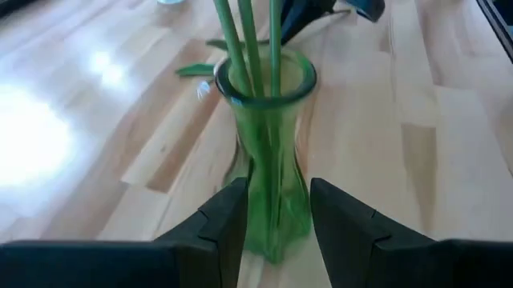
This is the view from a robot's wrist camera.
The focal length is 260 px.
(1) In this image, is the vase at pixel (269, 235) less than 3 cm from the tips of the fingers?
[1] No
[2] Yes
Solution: 1
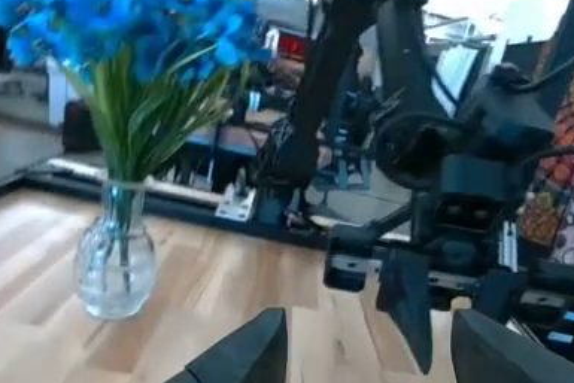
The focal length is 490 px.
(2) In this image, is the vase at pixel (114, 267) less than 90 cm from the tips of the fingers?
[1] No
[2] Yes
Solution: 2
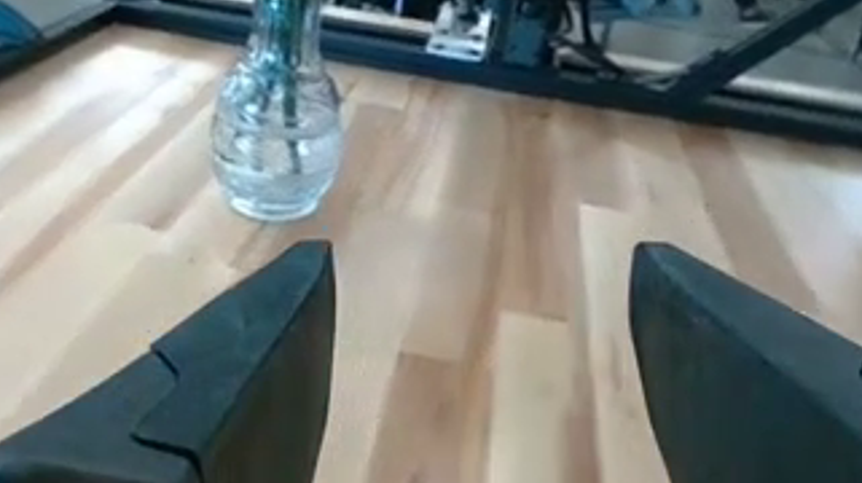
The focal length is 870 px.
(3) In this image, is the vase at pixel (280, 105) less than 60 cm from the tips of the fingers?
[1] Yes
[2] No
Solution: 1
